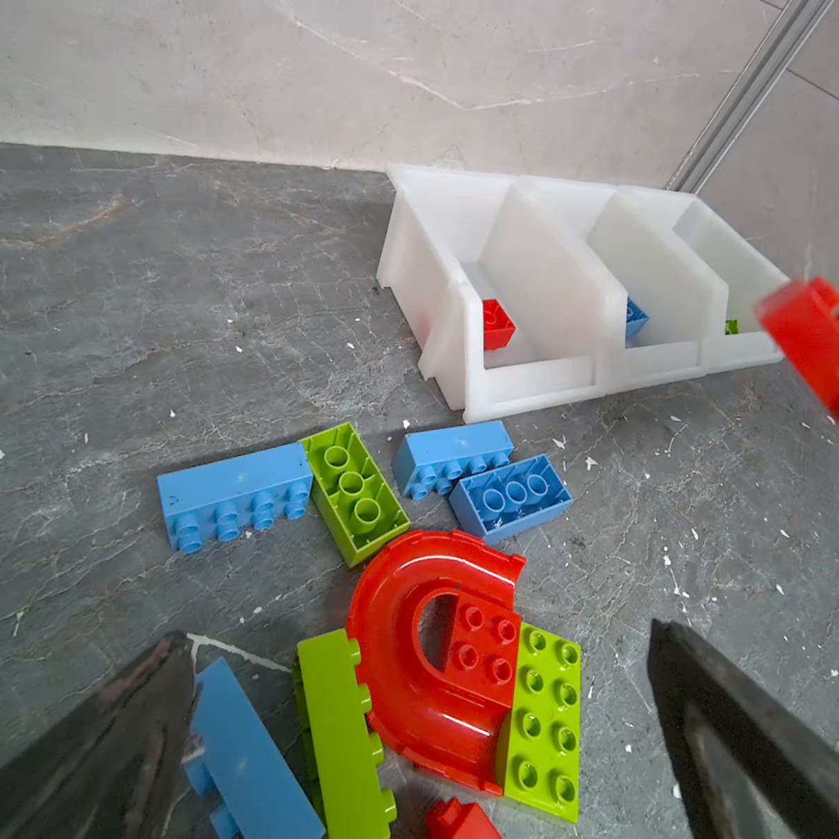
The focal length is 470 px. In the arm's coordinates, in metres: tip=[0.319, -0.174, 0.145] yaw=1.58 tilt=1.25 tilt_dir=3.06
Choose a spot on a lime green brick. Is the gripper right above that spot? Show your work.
Lime green brick: pixel (352, 802)
Spot straight below the gripper: (350, 762)
Gap right in the picture ~ 0.002 m
Gap up in the picture ~ -0.010 m
Picture right, in the arm's axes = (cos(yaw), sin(yaw)) = (cos(1.58), sin(1.58)) = (-0.009, 1.000)
Picture up, in the arm's axes = (-sin(yaw), cos(yaw)) = (-1.000, -0.009)
Move = gap right * picture right + gap up * picture up = 0.002 * (-0.009, 1.000) + (-0.010) * (-1.000, -0.009) = (0.010, 0.002) m
Goal = tip + move = (0.319, -0.174) + (0.010, 0.002) = (0.329, -0.172) m
Length of the move = sqrt(0.010**2 + 0.002**2) = 0.010 m
Lined up (within 0.02 m)? 0.010 < 0.02, so yes
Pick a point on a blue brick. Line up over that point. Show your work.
Blue brick: pixel (221, 496)
Spot straight below the gripper: (350, 762)
Gap right in the picture ~ -0.066 m
Gap up in the picture ~ 0.087 m
Picture right, in the arm's axes = (cos(yaw), sin(yaw)) = (cos(1.58), sin(1.58)) = (-0.009, 1.000)
Picture up, in the arm's axes = (-sin(yaw), cos(yaw)) = (-1.000, -0.009)
Move = gap right * picture right + gap up * picture up = -0.066 * (-0.009, 1.000) + 0.087 * (-1.000, -0.009) = (-0.086, -0.067) m
Goal = tip + move = (0.319, -0.174) + (-0.086, -0.067) = (0.233, -0.241) m
Length of the move = sqrt((-0.086)**2 + (-0.067)**2) = 0.109 m
Already lined up (within 0.02 m)? 0.109 >= 0.02, so no
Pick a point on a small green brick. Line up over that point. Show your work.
Small green brick: pixel (538, 738)
Spot straight below the gripper: (350, 762)
Gap right in the picture ~ 0.078 m
Gap up in the picture ~ 0.011 m
Picture right, in the arm's axes = (cos(yaw), sin(yaw)) = (cos(1.58), sin(1.58)) = (-0.009, 1.000)
Picture up, in the arm's axes = (-sin(yaw), cos(yaw)) = (-1.000, -0.009)
Move = gap right * picture right + gap up * picture up = 0.078 * (-0.009, 1.000) + 0.011 * (-1.000, -0.009) = (-0.012, 0.078) m
Goal = tip + move = (0.319, -0.174) + (-0.012, 0.078) = (0.307, -0.096) m
Length of the move = sqrt((-0.012)**2 + 0.078**2) = 0.079 m
Already lined up (within 0.02 m)? 0.079 >= 0.02, so no
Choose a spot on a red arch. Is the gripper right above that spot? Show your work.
Red arch: pixel (431, 718)
Spot straight below the gripper: (350, 762)
Gap right in the picture ~ 0.034 m
Gap up in the picture ~ 0.018 m
Picture right, in the arm's axes = (cos(yaw), sin(yaw)) = (cos(1.58), sin(1.58)) = (-0.009, 1.000)
Picture up, in the arm's axes = (-sin(yaw), cos(yaw)) = (-1.000, -0.009)
Move = gap right * picture right + gap up * picture up = 0.034 * (-0.009, 1.000) + 0.018 * (-1.000, -0.009) = (-0.018, 0.034) m
Goal = tip + move = (0.319, -0.174) + (-0.018, 0.034) = (0.301, -0.140) m
Length of the move = sqrt((-0.018)**2 + 0.034**2) = 0.038 m
Lined up (within 0.02 m)? 0.038 >= 0.02, so no
